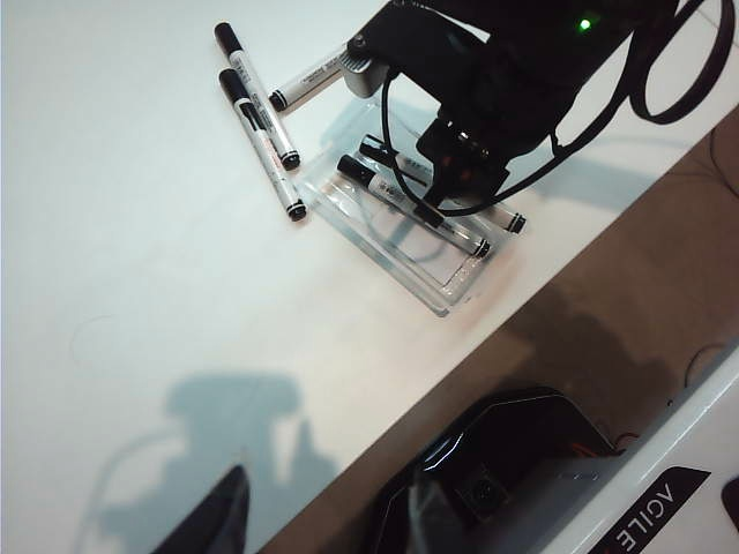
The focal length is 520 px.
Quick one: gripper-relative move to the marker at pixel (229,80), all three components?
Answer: left 123 millimetres, up 10 millimetres and forward 408 millimetres
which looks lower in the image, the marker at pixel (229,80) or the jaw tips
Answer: the jaw tips
